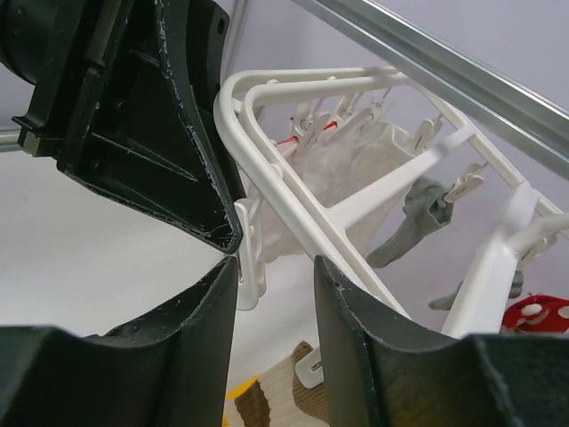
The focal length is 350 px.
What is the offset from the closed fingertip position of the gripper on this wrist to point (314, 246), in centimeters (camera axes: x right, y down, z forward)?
(1.7, -0.6, 1.1)

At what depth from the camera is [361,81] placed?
0.262 meters

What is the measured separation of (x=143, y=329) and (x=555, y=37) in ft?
2.003

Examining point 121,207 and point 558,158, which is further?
point 121,207

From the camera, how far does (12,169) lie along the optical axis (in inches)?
25.57

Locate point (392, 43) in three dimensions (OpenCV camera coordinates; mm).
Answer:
(83, -134, 266)

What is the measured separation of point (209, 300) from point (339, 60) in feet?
2.254

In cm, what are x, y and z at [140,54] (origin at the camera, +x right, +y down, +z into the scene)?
(-6.0, -6.7, 14.3)

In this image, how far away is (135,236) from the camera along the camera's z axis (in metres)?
0.643

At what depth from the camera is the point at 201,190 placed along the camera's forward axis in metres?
0.160

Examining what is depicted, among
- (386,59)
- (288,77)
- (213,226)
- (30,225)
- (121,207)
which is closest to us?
(213,226)

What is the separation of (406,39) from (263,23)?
643mm

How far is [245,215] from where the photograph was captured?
0.548 feet

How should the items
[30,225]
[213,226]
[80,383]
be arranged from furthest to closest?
1. [30,225]
2. [213,226]
3. [80,383]

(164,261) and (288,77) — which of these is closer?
(288,77)

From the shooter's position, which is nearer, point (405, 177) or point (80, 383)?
point (80, 383)

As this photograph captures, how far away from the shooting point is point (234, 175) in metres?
0.172

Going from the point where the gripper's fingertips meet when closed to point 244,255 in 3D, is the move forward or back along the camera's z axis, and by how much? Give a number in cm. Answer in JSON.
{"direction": "forward", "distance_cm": 2.3}

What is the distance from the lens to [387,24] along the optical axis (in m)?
0.264

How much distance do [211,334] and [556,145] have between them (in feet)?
0.786

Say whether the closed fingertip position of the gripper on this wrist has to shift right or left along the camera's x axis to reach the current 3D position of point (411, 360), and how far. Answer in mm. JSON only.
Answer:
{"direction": "right", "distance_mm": 20}

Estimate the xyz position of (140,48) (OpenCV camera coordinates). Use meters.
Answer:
(-0.059, -0.069, 0.142)

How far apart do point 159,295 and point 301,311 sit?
0.259 metres

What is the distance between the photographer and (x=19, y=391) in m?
0.031

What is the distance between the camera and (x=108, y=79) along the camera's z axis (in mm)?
141

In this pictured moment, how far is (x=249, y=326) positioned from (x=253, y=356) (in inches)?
2.09

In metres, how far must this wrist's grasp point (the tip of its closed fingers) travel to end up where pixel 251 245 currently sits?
0.029
